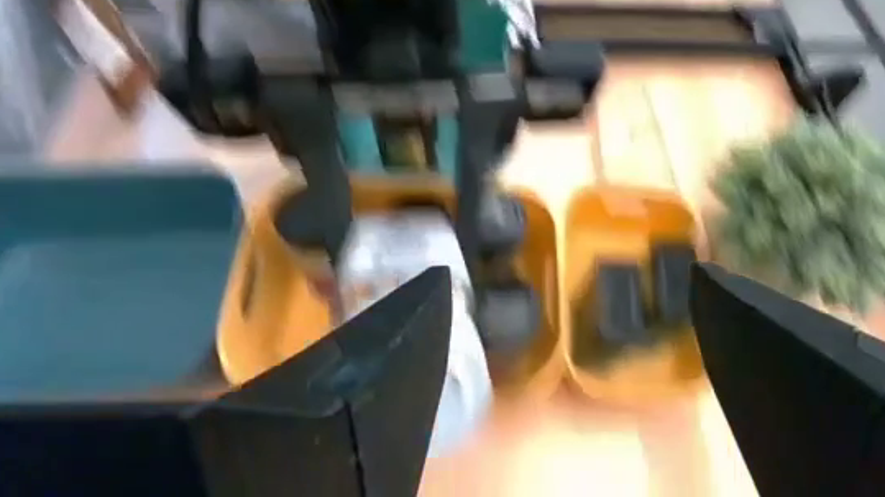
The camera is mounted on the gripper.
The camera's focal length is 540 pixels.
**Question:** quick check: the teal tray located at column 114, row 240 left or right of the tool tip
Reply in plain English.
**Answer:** Measured against the claw, the teal tray located at column 114, row 240 lies left.

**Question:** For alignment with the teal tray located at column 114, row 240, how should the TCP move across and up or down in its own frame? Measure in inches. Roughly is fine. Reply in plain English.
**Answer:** To line the gripper up with the teal tray located at column 114, row 240 in its own frame, it should move 12 in to the left and 4 in down.

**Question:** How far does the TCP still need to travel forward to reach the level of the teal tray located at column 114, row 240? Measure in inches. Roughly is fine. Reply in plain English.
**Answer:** The remaining forward travel before the fingers are even with the teal tray located at column 114, row 240 is 11 in.

